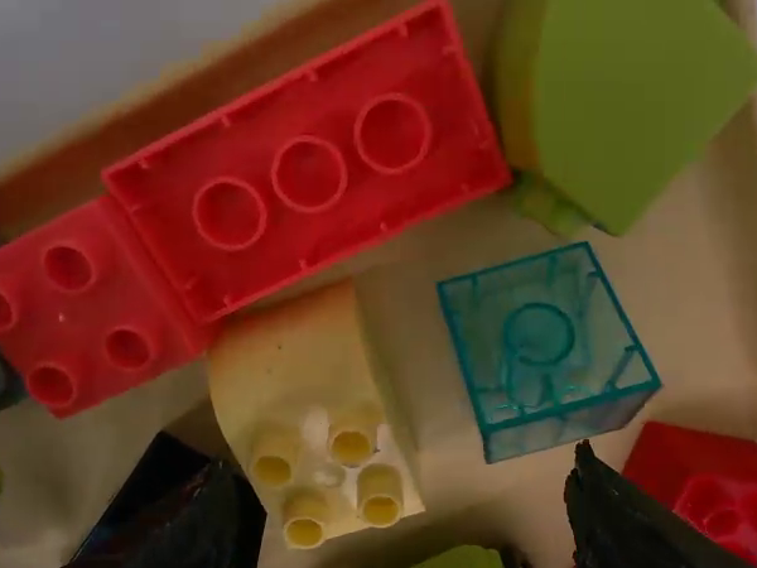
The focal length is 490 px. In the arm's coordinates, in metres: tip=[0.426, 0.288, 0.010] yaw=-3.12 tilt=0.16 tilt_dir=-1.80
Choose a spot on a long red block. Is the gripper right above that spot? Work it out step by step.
Long red block: pixel (309, 171)
Spot straight below the gripper: (393, 459)
Error right in the image ~ -0.015 m
Error up in the image ~ 0.058 m
Image right, in the arm's axes = (cos(yaw), sin(yaw)) = (cos(-3.12), sin(-3.12)) = (-1.000, -0.022)
Image up, in the arm's axes = (-sin(yaw), cos(yaw)) = (0.022, -1.000)
Move = error right * image right + error up * image up = -0.015 * (-1.000, -0.022) + 0.058 * (0.022, -1.000) = (0.016, -0.058) m
New position = tip + move = (0.426, 0.288) + (0.016, -0.058) = (0.442, 0.230) m
Length of the move = sqrt(0.016**2 + (-0.058)**2) = 0.060 m
Lined up (within 0.02 m)? 0.060 >= 0.02, so no
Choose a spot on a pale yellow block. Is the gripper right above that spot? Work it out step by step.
Pale yellow block: pixel (313, 404)
Spot straight below the gripper: (393, 459)
Error right in the image ~ -0.016 m
Error up in the image ~ 0.013 m
Image right, in the arm's axes = (cos(yaw), sin(yaw)) = (cos(-3.12), sin(-3.12)) = (-1.000, -0.022)
Image up, in the arm's axes = (-sin(yaw), cos(yaw)) = (0.022, -1.000)
Move = error right * image right + error up * image up = -0.016 * (-1.000, -0.022) + 0.013 * (0.022, -1.000) = (0.016, -0.013) m
New position = tip + move = (0.426, 0.288) + (0.016, -0.013) = (0.442, 0.275) m
Length of the move = sqrt(0.016**2 + (-0.013)**2) = 0.021 m
Lined up (within 0.02 m)? 0.021 >= 0.02, so no
